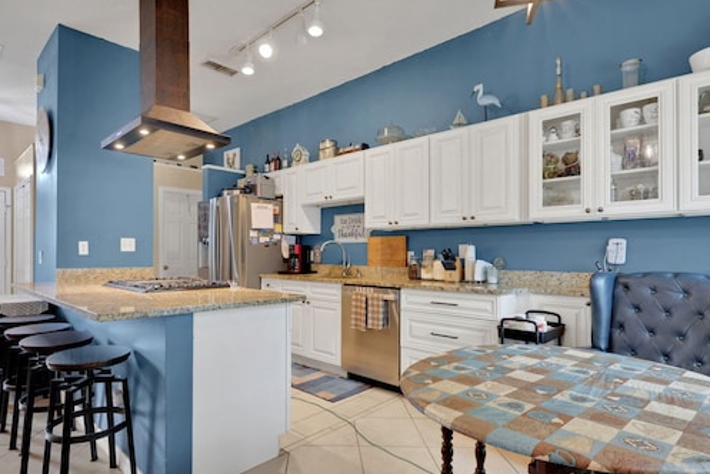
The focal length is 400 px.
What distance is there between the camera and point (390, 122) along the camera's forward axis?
4.18 metres

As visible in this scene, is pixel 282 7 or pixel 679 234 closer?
pixel 679 234

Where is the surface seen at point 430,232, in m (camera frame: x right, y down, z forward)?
(0.71, -0.04, 3.79)

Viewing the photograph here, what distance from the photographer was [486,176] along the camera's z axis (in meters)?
3.15

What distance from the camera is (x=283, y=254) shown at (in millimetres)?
4773

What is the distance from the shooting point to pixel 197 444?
1.88m

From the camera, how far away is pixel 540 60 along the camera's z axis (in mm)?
3203

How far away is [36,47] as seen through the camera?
12.1 feet

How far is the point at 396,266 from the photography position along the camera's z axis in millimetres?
3960

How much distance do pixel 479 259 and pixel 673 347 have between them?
158 centimetres

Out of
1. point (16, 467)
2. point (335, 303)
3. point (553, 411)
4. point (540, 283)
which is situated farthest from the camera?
point (335, 303)

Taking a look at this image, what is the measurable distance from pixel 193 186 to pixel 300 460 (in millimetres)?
5146

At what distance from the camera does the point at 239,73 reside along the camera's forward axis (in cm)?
434

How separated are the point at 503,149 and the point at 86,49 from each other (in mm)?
3513

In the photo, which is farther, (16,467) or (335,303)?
(335,303)

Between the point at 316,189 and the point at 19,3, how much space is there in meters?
2.77

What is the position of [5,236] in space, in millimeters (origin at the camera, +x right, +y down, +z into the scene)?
(-4887, 0, 5559)

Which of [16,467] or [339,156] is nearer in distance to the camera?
[16,467]

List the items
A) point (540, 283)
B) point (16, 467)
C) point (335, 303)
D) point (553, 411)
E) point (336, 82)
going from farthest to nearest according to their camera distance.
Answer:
point (336, 82) > point (335, 303) > point (540, 283) > point (16, 467) > point (553, 411)

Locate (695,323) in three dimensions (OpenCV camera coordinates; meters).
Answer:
(1.69, 0.43, 2.01)

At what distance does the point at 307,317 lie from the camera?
398 cm

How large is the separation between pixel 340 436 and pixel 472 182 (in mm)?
2114

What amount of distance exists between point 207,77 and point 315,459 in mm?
3932
